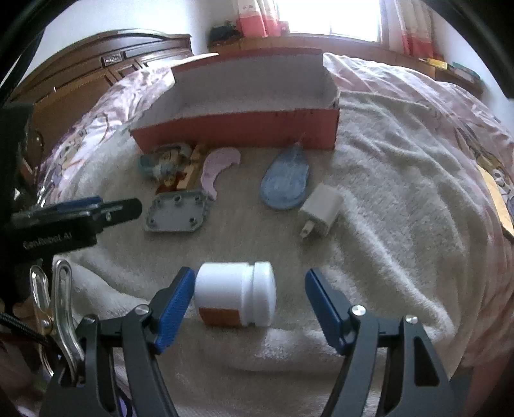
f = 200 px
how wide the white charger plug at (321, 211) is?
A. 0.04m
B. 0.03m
B
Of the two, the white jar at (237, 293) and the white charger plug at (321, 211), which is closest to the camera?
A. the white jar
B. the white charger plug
A
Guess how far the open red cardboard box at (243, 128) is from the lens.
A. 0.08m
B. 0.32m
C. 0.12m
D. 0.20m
D
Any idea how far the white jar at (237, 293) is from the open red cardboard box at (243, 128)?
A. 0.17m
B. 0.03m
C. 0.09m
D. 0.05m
A
